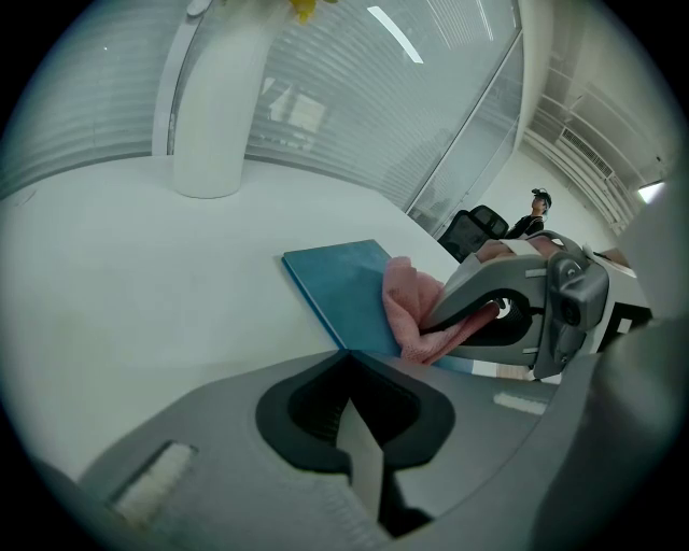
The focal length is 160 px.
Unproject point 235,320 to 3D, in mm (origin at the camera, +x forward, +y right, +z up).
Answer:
(100, -76, -33)

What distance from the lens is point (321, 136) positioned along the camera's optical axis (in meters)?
0.364

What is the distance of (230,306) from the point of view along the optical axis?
0.105m

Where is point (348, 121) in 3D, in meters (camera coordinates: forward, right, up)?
(0.363, 0.013, 0.432)

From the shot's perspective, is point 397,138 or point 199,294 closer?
point 199,294

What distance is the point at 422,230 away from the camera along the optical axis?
0.537 meters

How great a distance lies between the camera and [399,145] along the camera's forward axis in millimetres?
526

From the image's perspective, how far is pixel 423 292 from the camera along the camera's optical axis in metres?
0.152

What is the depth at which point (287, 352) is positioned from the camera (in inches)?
4.06

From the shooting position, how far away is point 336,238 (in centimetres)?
23.2

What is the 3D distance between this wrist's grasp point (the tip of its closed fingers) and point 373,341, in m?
0.027

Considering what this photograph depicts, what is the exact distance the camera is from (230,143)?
14.1cm

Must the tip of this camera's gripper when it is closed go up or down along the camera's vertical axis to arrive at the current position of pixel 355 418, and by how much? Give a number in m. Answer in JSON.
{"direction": "down", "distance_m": 0.064}

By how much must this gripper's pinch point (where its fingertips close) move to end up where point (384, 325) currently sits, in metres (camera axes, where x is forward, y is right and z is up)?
(0.039, 0.031, 0.003)

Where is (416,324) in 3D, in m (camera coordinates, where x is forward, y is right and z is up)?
(0.138, 0.066, -0.047)

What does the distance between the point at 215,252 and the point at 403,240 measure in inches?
13.62

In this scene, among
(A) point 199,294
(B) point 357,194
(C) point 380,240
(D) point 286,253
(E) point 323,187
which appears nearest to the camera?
(A) point 199,294

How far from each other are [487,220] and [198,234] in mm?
1259

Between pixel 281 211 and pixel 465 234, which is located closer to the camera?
pixel 281 211

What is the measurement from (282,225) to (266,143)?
0.949ft

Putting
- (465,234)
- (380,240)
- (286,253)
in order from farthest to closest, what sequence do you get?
(465,234)
(380,240)
(286,253)

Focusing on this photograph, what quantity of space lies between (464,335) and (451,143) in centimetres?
106.4

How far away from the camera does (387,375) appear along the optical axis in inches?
2.76

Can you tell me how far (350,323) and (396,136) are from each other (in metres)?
0.676

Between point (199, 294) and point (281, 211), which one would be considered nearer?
point (199, 294)

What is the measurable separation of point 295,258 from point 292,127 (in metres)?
0.379

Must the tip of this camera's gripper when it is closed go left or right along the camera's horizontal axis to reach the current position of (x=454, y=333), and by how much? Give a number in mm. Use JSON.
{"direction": "right", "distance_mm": 86}
